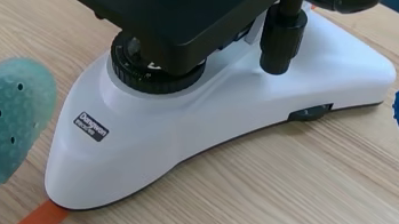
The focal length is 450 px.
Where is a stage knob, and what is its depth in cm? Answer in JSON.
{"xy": [279, 42], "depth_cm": 29.0}
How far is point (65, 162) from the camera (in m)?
0.285
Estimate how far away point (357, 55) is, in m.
0.389
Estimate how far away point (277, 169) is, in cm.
35.6
